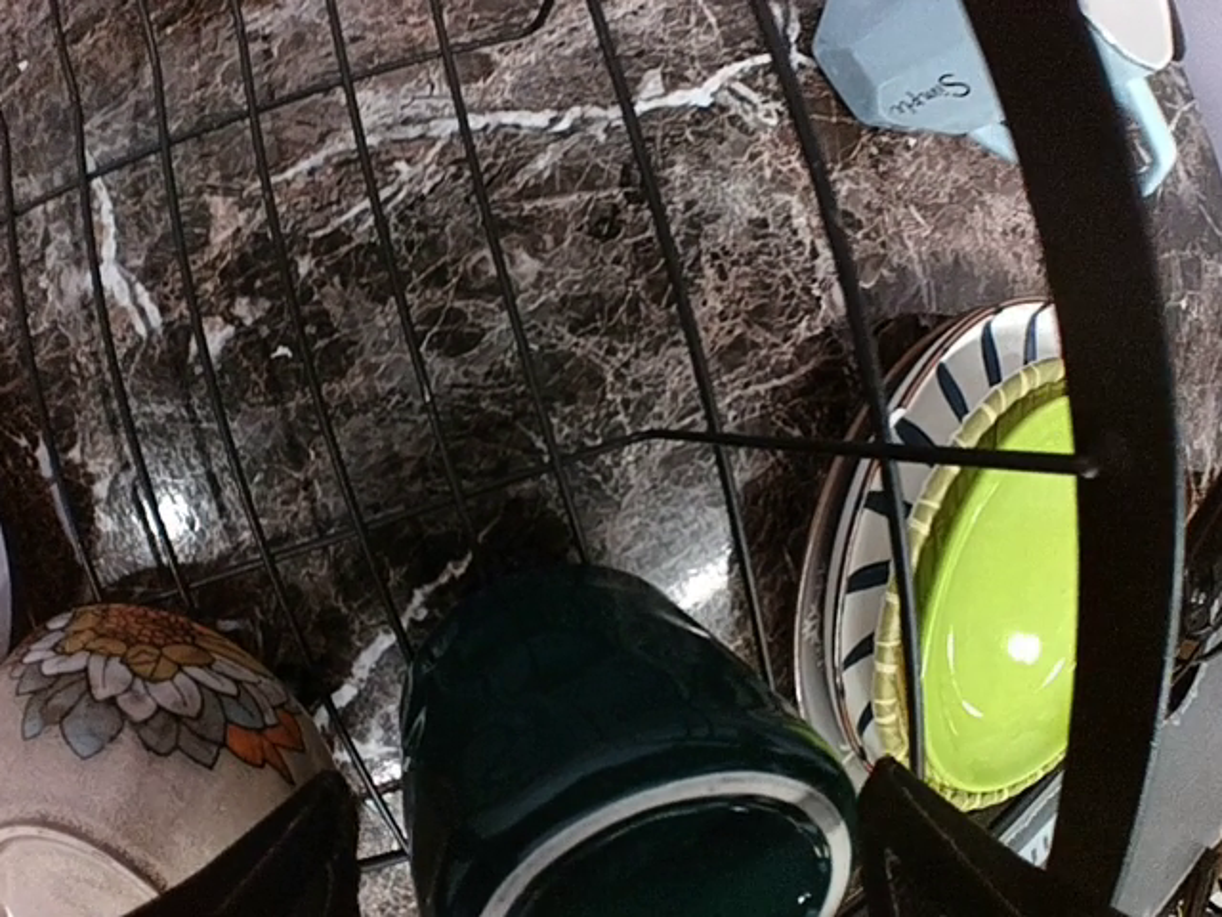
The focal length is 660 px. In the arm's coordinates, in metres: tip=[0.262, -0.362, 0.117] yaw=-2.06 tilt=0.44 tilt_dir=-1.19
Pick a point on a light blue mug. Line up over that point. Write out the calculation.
Light blue mug: at (915, 58)
Going straight down, the gripper lands at: (611, 808)
Error right in the picture ≈ 0.114 m
Error up in the picture ≈ 0.166 m
Picture right, in the arm's axes = (cos(yaw), sin(yaw)) = (cos(-2.06), sin(-2.06)) = (-0.470, -0.883)
Picture up, in the arm's axes = (-sin(yaw), cos(yaw)) = (0.883, -0.470)
Move = error right * picture right + error up * picture up = 0.114 * (-0.470, -0.883) + 0.166 * (0.883, -0.470) = (0.093, -0.179) m
New position = tip + move = (0.262, -0.362) + (0.093, -0.179) = (0.355, -0.541) m
Length of the move = sqrt(0.093^2 + (-0.179)^2) = 0.202 m
Already lined up (within 0.02 m)? 0.202 >= 0.02, so no
